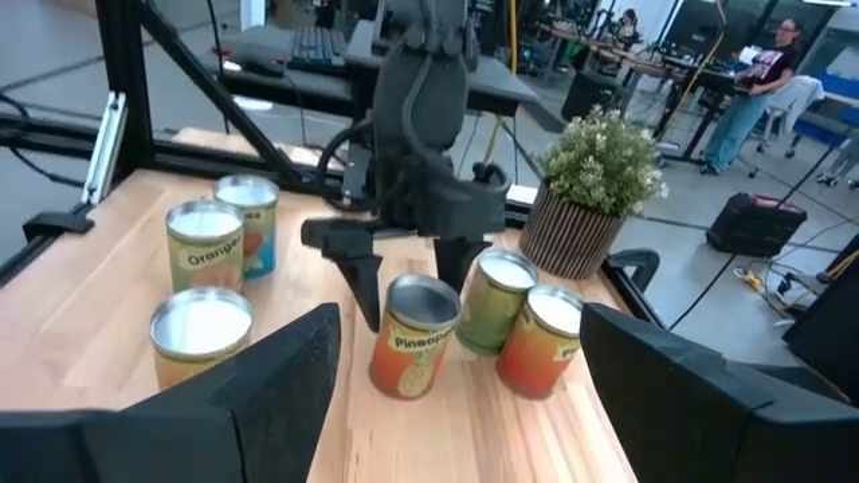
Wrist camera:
**Question:** the Pineapple can, width
Report lengths in inches. Format: JSON
**Answer:** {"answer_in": 2.4}

**Question:** Roughly how long would you say the Pineapple can is? Report lengths in inches. Format: JSON
**Answer:** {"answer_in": 4.6}

